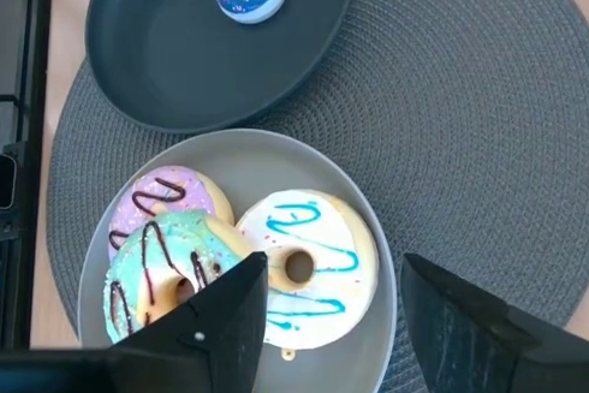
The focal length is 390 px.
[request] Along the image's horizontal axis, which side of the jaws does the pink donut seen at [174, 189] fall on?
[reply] left
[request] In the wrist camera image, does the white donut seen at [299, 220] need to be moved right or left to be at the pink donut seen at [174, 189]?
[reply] left
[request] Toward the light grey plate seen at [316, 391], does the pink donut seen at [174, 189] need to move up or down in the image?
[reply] down
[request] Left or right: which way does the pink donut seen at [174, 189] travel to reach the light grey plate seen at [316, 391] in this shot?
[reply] right
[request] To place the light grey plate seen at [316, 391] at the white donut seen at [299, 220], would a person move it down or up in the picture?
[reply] up
